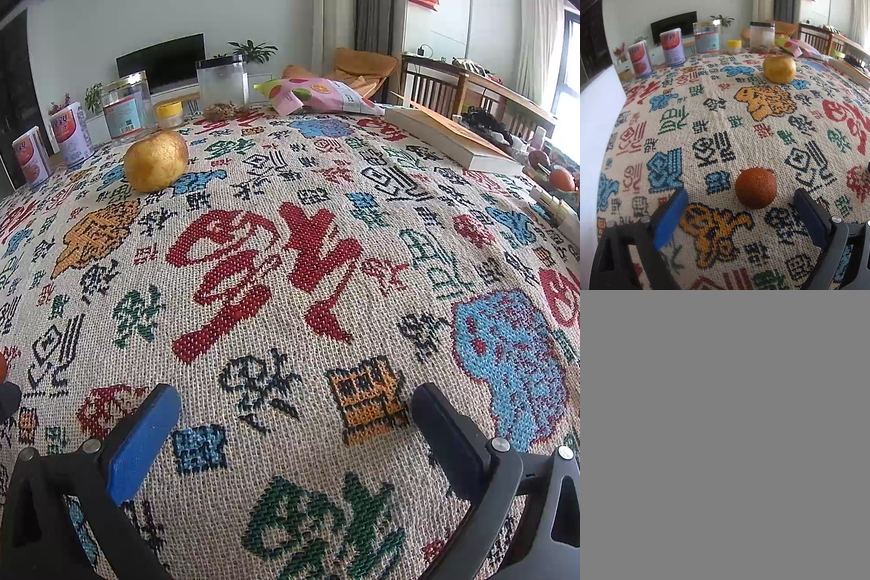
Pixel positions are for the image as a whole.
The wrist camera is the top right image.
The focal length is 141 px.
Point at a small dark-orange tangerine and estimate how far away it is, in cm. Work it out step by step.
Location: (756, 188)
Edges: (752, 167), (760, 209)
Apparent size = √((760 - 752)² + (209 - 167)²) = 43 px
Actual size ≈ 3.1 cm
Distance = focal length · actual size / apparent size = 141 · 3.1 / 43 = 10.2 cm
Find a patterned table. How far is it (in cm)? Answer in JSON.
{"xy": [764, 119], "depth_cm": 17.3}
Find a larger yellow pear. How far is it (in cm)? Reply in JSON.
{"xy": [779, 69], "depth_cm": 20.8}
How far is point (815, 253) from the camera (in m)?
0.079
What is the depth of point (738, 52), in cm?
38.0
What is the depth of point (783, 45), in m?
0.378
